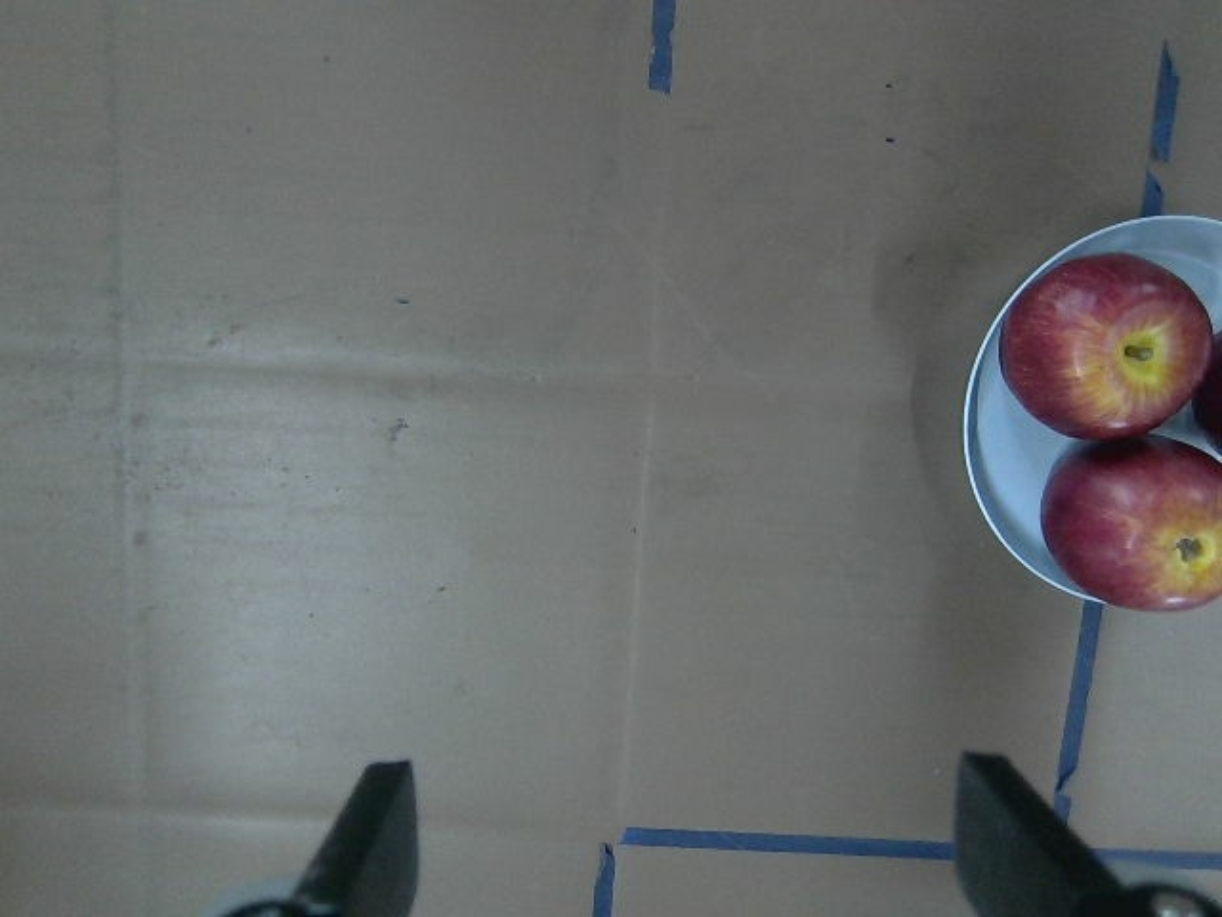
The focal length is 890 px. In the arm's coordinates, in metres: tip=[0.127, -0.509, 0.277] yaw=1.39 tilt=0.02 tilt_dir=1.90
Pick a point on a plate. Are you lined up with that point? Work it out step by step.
Plate: pixel (1012, 453)
Where the gripper would land: (634, 527)
Error right in the picture ≈ 0.180 m
Error up in the picture ≈ 0.034 m
Picture right, in the arm's axes = (cos(yaw), sin(yaw)) = (cos(1.39), sin(1.39)) = (0.180, 0.984)
Picture up, in the arm's axes = (-sin(yaw), cos(yaw)) = (-0.984, 0.180)
Move = error right * picture right + error up * picture up = 0.180 * (0.180, 0.984) + 0.034 * (-0.984, 0.180) = (-0.001, 0.183) m
New position = tip + move = (0.127, -0.509) + (-0.001, 0.183) = (0.126, -0.326) m
Length of the move = sqrt((-0.001)^2 + 0.183^2) = 0.183 m
Lined up (within 0.02 m)? 0.183 >= 0.02, so no
